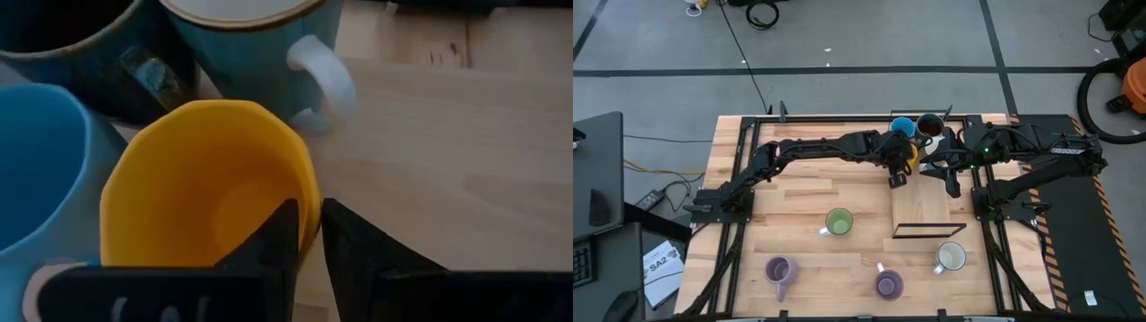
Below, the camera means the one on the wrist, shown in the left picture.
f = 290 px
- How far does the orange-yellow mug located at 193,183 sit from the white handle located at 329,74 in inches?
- 3.2 in
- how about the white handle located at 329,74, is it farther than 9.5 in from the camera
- no
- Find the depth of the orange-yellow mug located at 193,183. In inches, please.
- 5.5 in
